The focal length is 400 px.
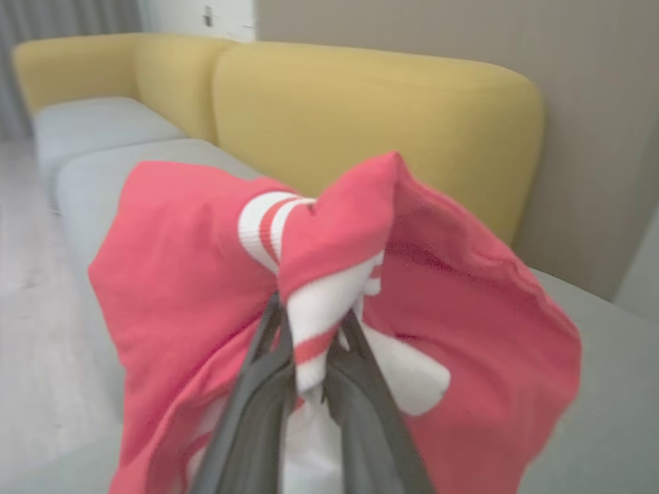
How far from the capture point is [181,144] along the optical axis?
1.452 meters

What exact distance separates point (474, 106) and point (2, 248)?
175.2cm

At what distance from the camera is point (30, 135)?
9.774 feet

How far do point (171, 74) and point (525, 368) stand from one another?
6.569 feet

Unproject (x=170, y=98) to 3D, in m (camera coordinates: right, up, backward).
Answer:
(-0.768, 0.716, -1.907)

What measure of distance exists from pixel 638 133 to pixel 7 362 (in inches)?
60.12

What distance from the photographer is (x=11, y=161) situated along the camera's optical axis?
2434 millimetres

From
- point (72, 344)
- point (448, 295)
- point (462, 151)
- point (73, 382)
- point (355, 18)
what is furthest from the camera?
point (355, 18)

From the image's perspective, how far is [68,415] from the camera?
857mm

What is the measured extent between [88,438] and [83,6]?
333.1cm

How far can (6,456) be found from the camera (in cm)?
76.1

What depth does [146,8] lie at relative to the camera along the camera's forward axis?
2.952 metres

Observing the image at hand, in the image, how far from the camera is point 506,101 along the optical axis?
75.0 centimetres

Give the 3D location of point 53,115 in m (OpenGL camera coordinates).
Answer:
(-1.407, 0.673, -1.961)

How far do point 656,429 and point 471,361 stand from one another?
47.8 centimetres

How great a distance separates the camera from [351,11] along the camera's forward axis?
126.0 cm

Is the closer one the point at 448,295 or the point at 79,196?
the point at 448,295

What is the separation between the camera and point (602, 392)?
1.595 ft

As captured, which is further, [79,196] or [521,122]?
[79,196]

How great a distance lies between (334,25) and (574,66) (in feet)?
2.644

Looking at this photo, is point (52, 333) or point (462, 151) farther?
point (52, 333)

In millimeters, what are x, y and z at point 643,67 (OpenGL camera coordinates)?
(542, 310, -711)

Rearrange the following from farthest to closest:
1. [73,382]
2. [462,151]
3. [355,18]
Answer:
[355,18]
[73,382]
[462,151]
